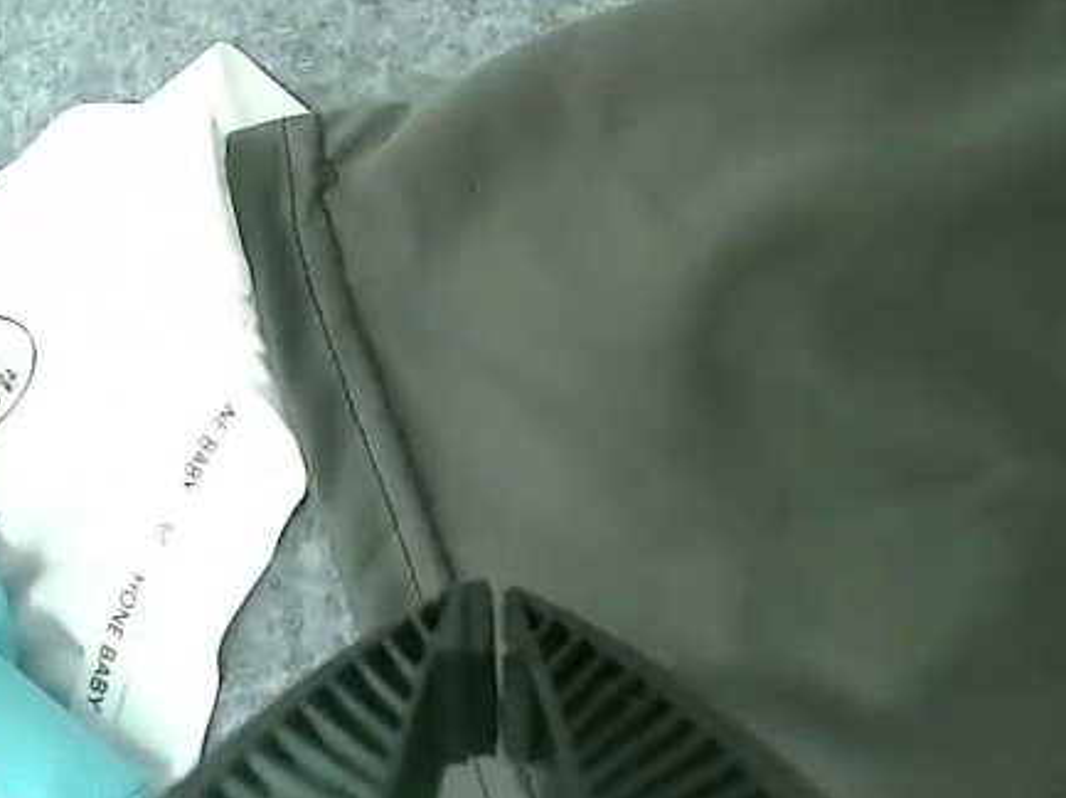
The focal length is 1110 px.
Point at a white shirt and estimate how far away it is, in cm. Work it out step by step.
Position in the image: (94, 432)
Edge pixels: (15, 604), (237, 51)
Span in pixels = √((237 - 15)² + (604 - 51)²) = 596 px
Real span ≈ 11.9 cm
Distance = focal length × real span / span in pixels = 1110 × 11.9 / 596 = 22.2 cm
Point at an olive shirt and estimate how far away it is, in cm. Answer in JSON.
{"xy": [806, 331], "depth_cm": 20.7}
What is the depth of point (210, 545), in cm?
21.9
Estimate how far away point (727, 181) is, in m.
0.211
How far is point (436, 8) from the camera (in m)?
0.224
